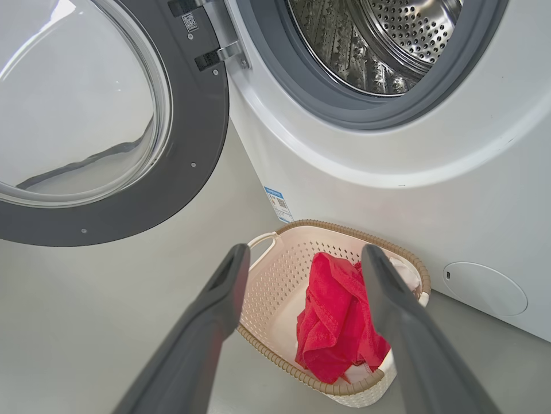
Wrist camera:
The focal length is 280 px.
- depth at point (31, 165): 372 mm
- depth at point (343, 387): 320 mm
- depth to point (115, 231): 474 mm
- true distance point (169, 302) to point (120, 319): 119 mm
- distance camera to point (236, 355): 483 mm
